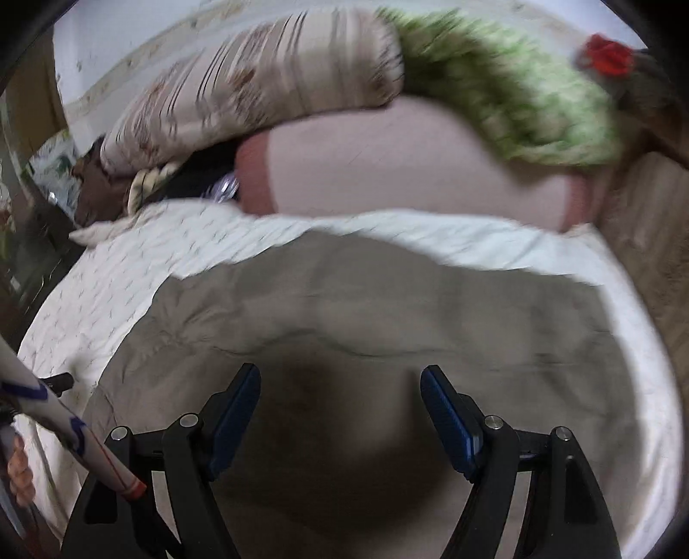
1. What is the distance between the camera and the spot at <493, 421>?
It's about 2.7 in away.
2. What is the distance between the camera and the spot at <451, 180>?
It's about 16.4 in away.
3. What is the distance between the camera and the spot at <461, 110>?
It's about 15.3 in away.
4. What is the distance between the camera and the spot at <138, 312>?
It's about 13.4 in away.
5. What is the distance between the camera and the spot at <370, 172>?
It's about 17.0 in away.
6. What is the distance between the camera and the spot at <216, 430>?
It's about 2.7 in away.
